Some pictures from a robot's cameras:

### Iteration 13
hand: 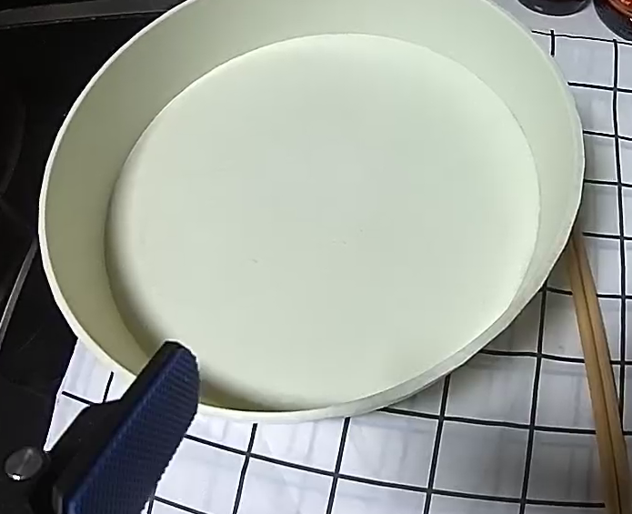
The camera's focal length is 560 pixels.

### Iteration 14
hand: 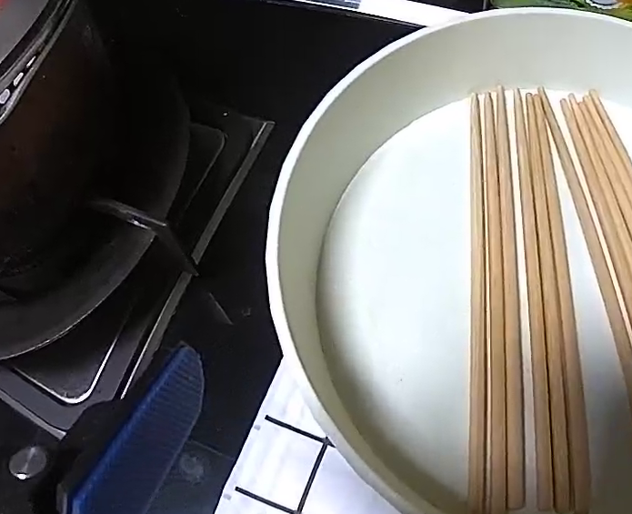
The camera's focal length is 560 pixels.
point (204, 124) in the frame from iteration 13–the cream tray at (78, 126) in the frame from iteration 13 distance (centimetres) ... 8.6
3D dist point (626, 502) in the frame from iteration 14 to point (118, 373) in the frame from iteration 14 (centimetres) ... 25.7
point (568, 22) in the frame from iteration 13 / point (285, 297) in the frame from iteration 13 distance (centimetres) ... 31.2
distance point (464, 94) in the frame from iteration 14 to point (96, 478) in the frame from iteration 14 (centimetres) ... 29.4
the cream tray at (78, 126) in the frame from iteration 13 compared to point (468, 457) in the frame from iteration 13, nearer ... point (468, 457) in the frame from iteration 13
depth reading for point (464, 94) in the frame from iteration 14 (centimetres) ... 31.0
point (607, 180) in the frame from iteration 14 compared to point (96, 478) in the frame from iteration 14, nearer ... point (96, 478) in the frame from iteration 14
